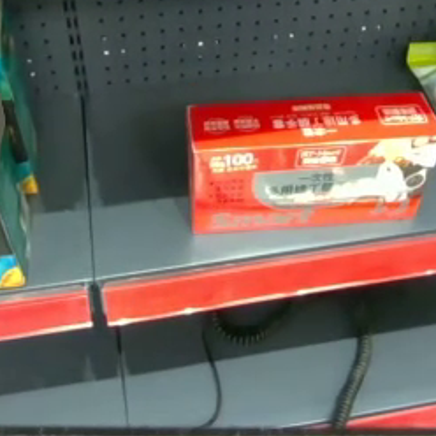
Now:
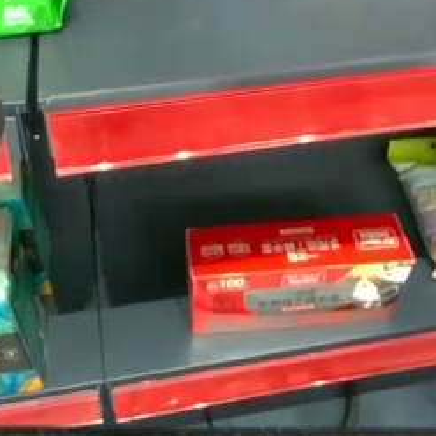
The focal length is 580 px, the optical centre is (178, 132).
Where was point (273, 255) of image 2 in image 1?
[286, 130]
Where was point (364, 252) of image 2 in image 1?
[389, 127]
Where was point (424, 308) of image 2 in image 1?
out of view
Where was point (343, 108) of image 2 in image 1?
out of view
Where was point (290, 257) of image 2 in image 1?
[305, 132]
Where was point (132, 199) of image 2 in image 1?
[128, 104]
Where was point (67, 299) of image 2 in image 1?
[54, 198]
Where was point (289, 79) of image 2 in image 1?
out of view
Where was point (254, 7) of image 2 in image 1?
out of view
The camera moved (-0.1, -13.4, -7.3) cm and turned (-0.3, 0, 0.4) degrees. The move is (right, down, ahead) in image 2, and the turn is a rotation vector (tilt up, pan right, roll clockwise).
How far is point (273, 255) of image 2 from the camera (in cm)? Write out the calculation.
In image 1: (286, 130)
Lens distortion: small
Without the rotation = (286, 130) rotated by (0.3, 0, -0.4) degrees = (286, 126)
Disparity in y = 126 - 255 = -129 px
Pixels from centre = 126 - 132 = -6 px
Depth = (focal length * move down - pixels from centre * move ahead) / disparity = (580 * (-13.4) - (-6) * (-7.3)) / (-129) = (-7772 - 43.8) / (-129) = -7815.8 / (-129) = 60.6 cm
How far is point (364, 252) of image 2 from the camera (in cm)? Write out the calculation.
In image 1: (389, 127)
Lens distortion: small
Without the rotation = (389, 127) rotated by (0.3, 0, -0.4) degrees = (389, 122)
Disparity in y = 122 - 252 = -130 px
Pixels from centre = 122 - 132 = -10 px
Depth = (focal length * move down - pixels from centre * move ahead) / disparity = (580 * (-13.4) - (-10) * (-7.3)) / (-130) = (-7772 - 73) / (-130) = -7845 / (-130) = 60.3 cm
